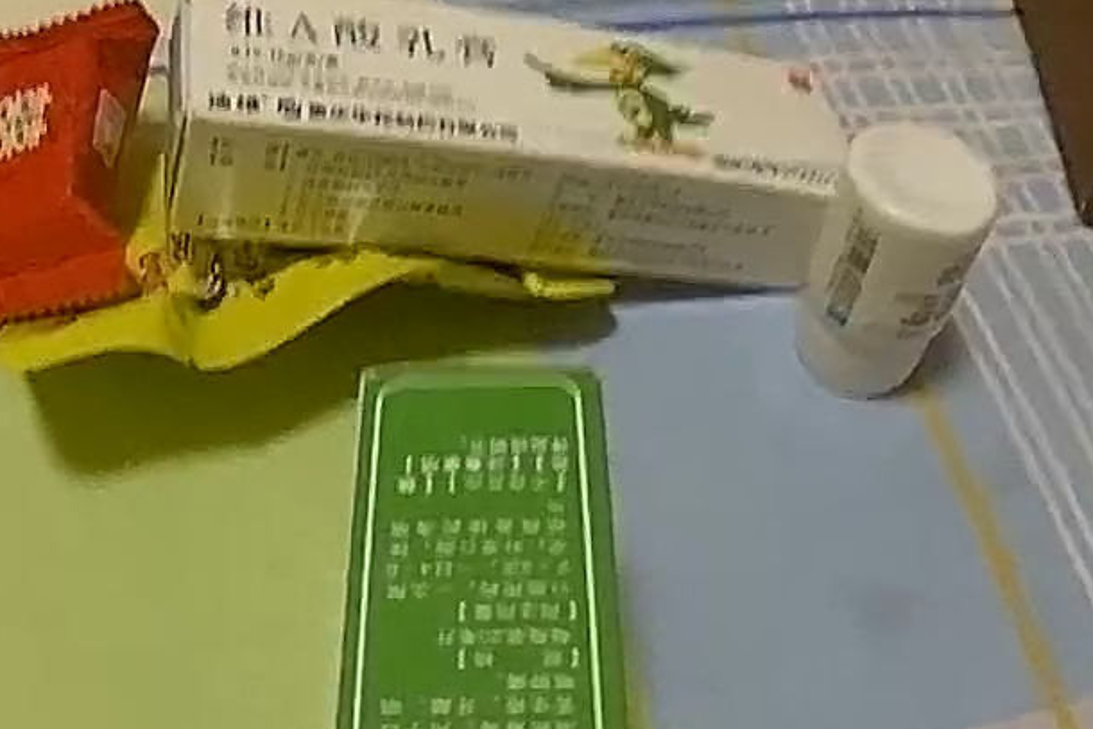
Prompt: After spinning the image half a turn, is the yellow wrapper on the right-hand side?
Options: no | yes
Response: yes

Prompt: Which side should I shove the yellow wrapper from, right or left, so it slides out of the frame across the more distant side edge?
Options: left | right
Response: left

